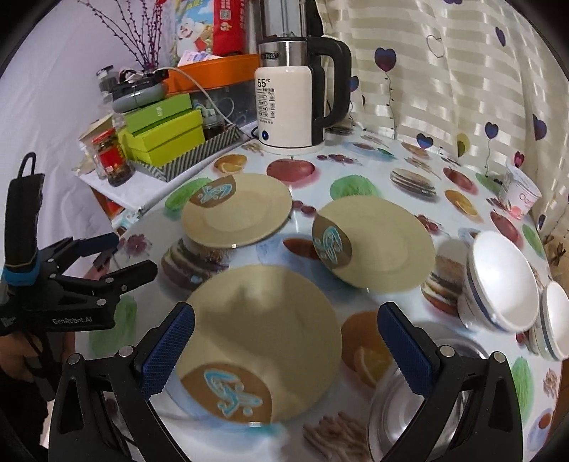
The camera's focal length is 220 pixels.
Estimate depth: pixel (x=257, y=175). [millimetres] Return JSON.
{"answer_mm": 328}
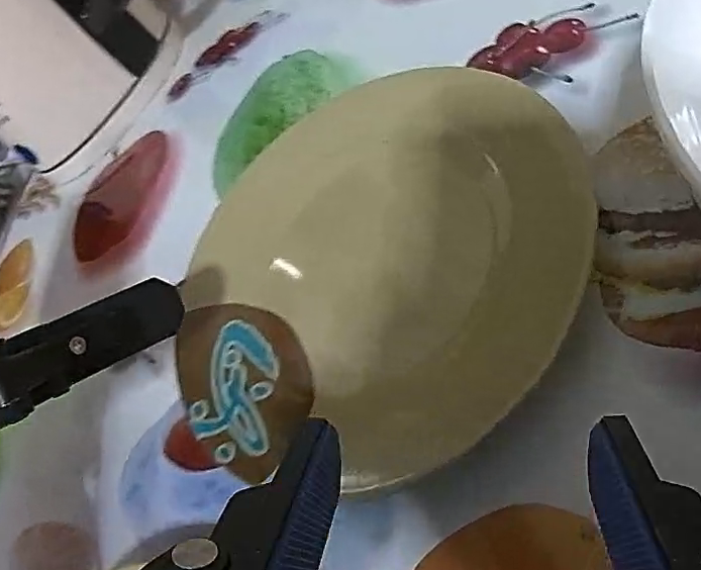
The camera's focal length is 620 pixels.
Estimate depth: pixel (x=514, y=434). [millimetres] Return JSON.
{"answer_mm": 155}
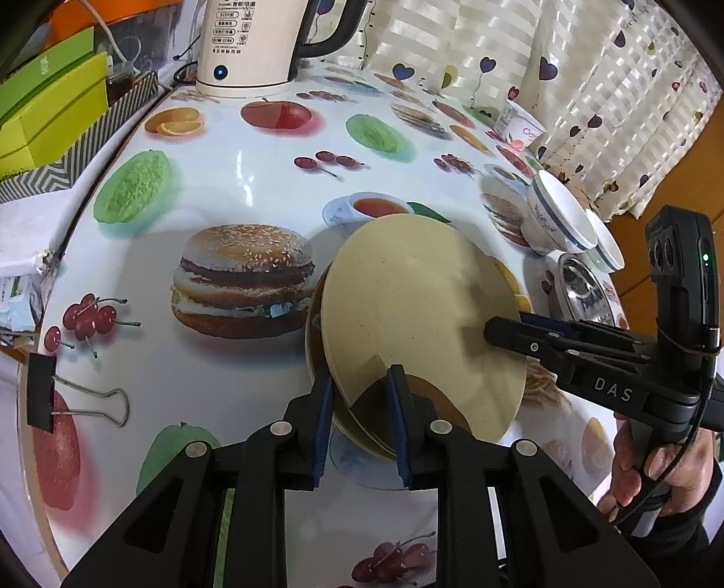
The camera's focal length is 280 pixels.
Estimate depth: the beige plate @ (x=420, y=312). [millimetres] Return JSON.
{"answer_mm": 157}
